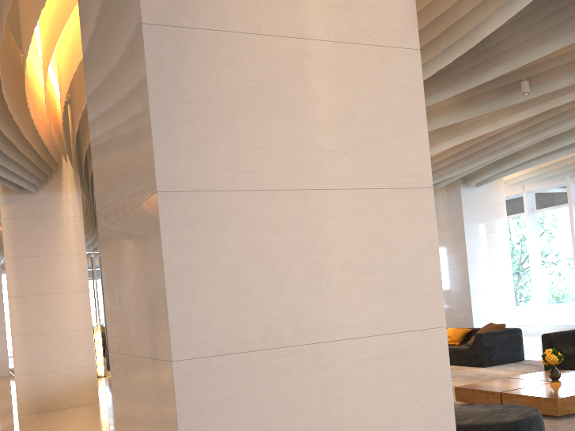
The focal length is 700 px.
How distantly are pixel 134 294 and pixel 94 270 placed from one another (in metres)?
19.2

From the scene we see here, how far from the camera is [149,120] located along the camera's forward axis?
266 centimetres

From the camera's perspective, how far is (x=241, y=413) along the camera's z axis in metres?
2.62

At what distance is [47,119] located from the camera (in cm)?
1066

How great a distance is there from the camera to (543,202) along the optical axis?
54.5 ft

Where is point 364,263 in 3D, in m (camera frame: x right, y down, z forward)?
(0.32, 0.20, 2.94)

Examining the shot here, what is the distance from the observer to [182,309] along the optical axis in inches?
102

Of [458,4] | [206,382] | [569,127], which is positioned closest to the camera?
[206,382]

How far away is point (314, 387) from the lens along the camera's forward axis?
2765mm

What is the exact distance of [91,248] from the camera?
72.5 ft

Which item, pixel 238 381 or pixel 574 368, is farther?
pixel 574 368

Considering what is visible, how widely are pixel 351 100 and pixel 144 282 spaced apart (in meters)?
1.16

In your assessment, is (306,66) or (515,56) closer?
(306,66)

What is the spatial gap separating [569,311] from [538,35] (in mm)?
10860

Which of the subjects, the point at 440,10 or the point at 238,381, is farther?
the point at 440,10

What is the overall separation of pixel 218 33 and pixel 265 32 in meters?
0.20

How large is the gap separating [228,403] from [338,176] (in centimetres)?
103

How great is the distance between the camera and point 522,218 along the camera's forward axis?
17.3 metres

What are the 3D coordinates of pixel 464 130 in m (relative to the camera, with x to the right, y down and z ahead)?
(2.56, -1.22, 10.19)

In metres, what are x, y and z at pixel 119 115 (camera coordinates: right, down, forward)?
(-0.72, -0.42, 3.11)

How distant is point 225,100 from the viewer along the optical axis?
279 centimetres

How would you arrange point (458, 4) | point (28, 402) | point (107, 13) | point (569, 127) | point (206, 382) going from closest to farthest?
point (206, 382)
point (107, 13)
point (458, 4)
point (569, 127)
point (28, 402)

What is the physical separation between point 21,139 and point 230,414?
26.9 feet
